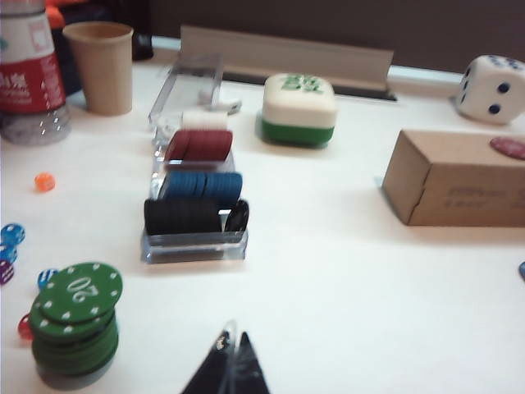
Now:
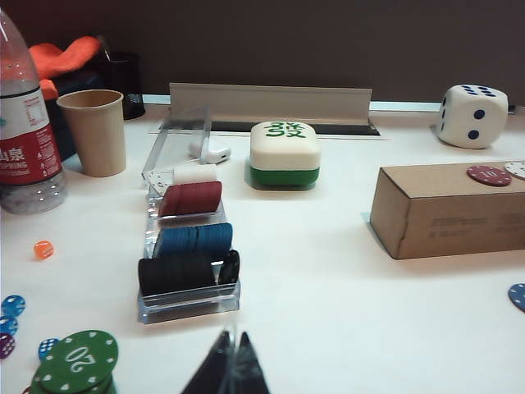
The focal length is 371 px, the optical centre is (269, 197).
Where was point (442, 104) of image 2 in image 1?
[465, 75]
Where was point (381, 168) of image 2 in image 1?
[402, 131]
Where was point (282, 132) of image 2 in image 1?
[299, 86]
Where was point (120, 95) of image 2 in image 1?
[130, 30]
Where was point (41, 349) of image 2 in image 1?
[41, 278]
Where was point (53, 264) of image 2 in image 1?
[54, 198]
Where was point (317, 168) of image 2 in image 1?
[331, 128]
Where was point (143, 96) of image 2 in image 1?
[153, 38]
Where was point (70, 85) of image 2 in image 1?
[77, 16]
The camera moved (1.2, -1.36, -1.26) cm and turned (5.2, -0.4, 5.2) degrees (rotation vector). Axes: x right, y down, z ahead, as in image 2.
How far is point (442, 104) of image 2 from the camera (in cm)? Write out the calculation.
Match in image 1: (465, 75)
Lens distortion: small
With the camera's turn undone = (465, 75) rotated by (-5.2, 0.4, -5.2) degrees = (453, 94)
Disparity in x = 453 - 442 = 11 px
Pixels from centre = 453 - 269 = 184 px
Depth = (focal length * move right - pixels from centre * move ahead) / disparity = (371 * 1.2 - 184 * (-1.26)) / 11 = (445.2 - (-231.84)) / 11 = 677.04 / 11 = 61.5 cm
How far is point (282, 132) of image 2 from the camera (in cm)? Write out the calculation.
Match in image 1: (299, 86)
Lens distortion: small
With the camera's turn undone = (299, 86) rotated by (-5.2, 0.4, -5.2) degrees = (292, 119)
Disparity in y = 119 - 132 = -13 px
Pixels from centre = 119 - 197 = -78 px
Depth = (focal length * move down - pixels from centre * move ahead) / disparity = (371 * (-1.36) - (-78) * (-1.26)) / (-13) = (-504.56 - 98.28) / (-13) = -602.84 / (-13) = 46.4 cm
